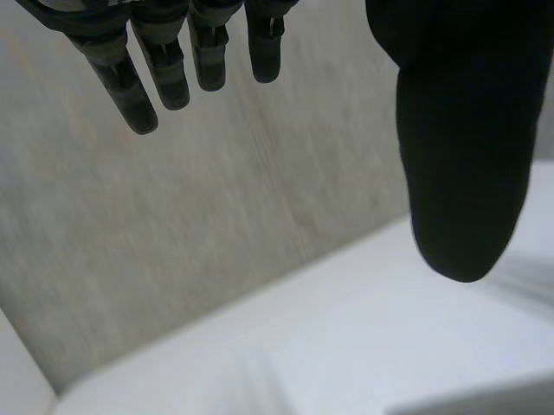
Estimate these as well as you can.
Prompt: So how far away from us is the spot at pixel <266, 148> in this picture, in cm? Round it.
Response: 73 cm from the camera.

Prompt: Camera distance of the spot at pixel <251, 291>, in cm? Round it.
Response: 75 cm.

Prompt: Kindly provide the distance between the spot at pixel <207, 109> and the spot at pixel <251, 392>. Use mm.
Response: Somewhere around 519 mm.

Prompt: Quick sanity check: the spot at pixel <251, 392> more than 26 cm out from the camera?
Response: yes

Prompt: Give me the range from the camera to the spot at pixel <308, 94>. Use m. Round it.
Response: Roughly 0.74 m.

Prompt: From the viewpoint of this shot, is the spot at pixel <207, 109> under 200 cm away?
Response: yes

